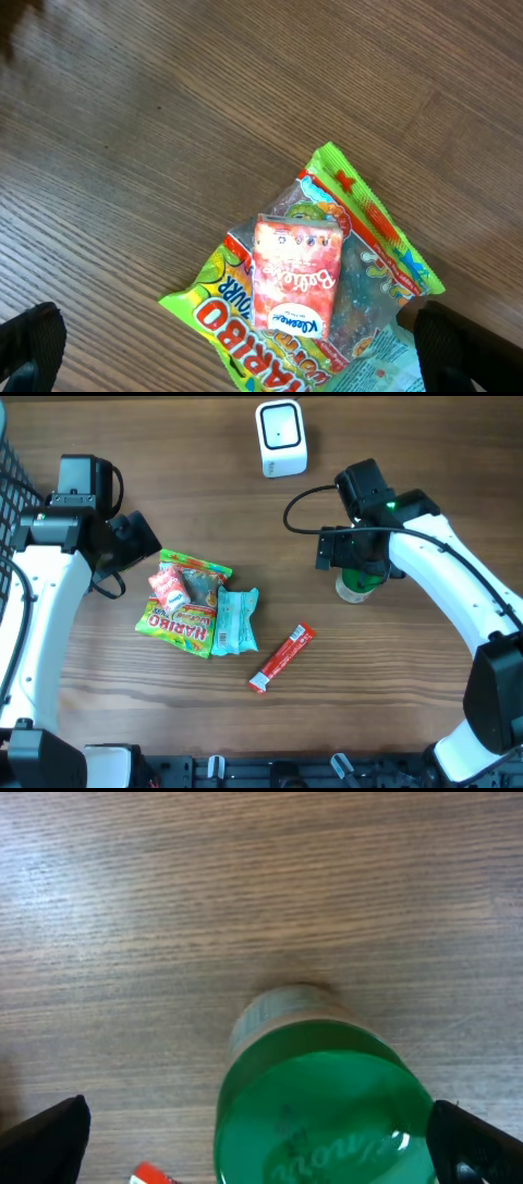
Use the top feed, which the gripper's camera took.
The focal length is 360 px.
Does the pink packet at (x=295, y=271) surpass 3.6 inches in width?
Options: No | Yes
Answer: No
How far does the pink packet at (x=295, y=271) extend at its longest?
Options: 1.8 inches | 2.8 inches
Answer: 2.8 inches
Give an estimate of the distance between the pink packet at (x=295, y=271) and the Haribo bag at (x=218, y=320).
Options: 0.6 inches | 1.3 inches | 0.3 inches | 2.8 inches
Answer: 2.8 inches
